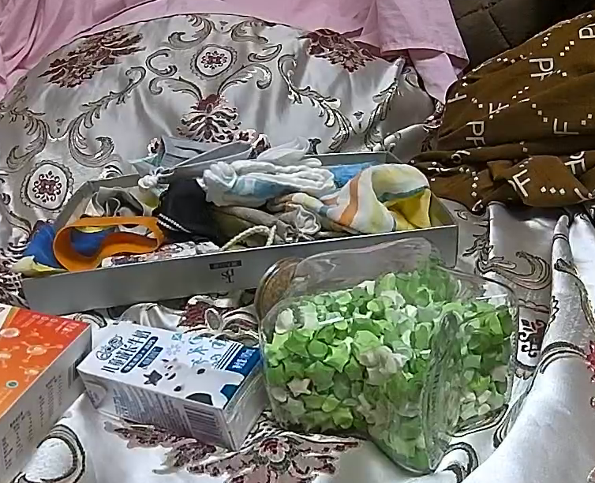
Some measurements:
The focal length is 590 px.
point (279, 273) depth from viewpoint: 37.7 cm.
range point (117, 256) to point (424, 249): 26.3 cm.
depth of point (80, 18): 110.7 cm.
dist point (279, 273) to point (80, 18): 98.6 cm.
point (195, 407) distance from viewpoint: 30.2 cm.
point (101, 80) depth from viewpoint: 76.3 cm.
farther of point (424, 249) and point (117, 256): Point (117, 256).
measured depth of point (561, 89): 52.3 cm.
